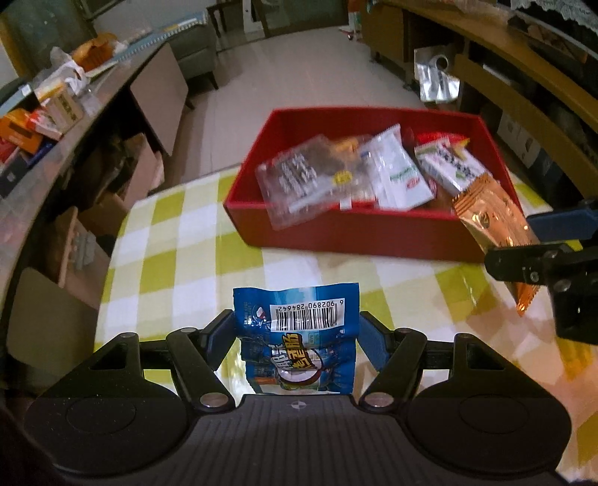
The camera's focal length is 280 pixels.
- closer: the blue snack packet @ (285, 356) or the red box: The blue snack packet
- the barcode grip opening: 0.6 inches
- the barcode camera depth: 5.6 inches
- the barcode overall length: 1.5 inches
